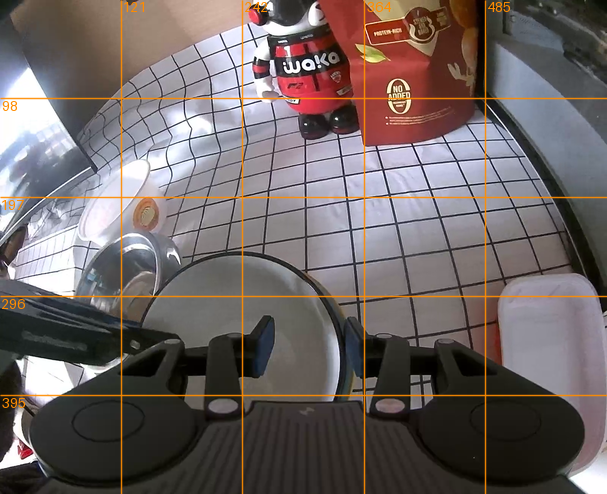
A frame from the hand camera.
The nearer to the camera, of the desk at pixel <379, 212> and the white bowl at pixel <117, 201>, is the desk.
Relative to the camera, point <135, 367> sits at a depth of 7 centimetres.
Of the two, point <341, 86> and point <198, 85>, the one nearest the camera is point <341, 86>.
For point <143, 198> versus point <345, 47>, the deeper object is point <143, 198>.
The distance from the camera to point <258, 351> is 10 centimetres.
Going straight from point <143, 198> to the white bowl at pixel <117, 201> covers 9 centimetres.
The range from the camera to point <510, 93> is 25 centimetres.
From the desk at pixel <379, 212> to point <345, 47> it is 18 centimetres.
